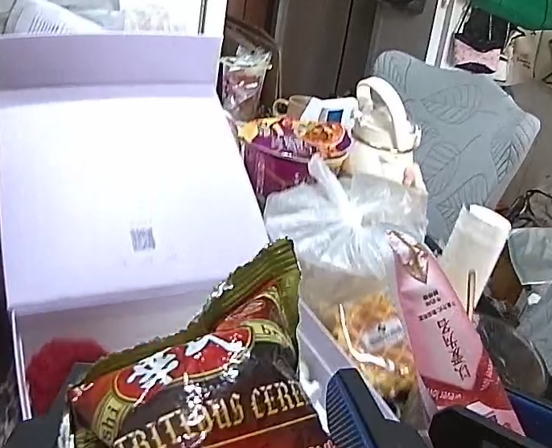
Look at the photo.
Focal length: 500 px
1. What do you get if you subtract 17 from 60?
43
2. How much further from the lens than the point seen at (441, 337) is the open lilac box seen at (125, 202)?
roughly 231 millimeters
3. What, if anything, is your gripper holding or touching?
Apparently the shiny cereal packet
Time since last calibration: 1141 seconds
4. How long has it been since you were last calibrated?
It has been 1141 seconds since my last calibration.
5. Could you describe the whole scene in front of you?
I see a cluttered surface with an open pale lilac box on the left and a shiny cereal packet with red, black and green colours in front of it. Nearby are a tied clear plastic bag of food, a pink package with Chinese writing, a purple tub and a cream container with a handle. A grey chair back with a leaf pattern stands behind them.
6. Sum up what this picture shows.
It shows a close view of packaged food and household items crowded around an open, pale box, with a patterned chair in the background.
